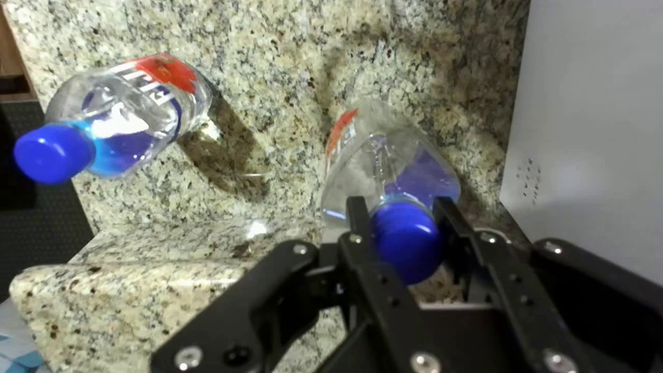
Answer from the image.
What's the camera's distance to the point at [304, 173]? Answer in a sentence. -> Its depth is about 40 centimetres.
How far off is the point at [380, 223] from whoever took this picture? Answer in a sentence. -> The depth is 15 centimetres.
The point at [202, 118] from the point at [304, 173], distance? Tell me briefly. -> 11 centimetres or so.
